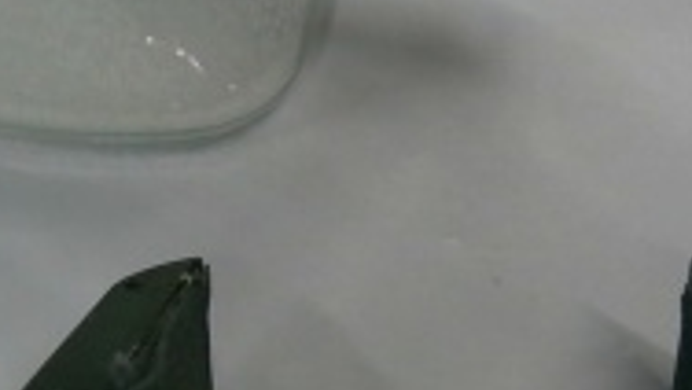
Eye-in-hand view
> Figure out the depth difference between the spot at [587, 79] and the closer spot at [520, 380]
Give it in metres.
0.031 m
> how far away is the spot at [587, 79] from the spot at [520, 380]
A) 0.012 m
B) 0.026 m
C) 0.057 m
C) 0.057 m
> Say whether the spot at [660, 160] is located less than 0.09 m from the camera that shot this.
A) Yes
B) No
B) No
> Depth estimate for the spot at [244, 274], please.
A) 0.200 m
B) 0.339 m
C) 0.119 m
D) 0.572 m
C) 0.119 m
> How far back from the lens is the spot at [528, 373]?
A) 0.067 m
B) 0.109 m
B) 0.109 m
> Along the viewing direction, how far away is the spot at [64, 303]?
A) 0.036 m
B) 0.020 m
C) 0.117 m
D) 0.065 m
C) 0.117 m
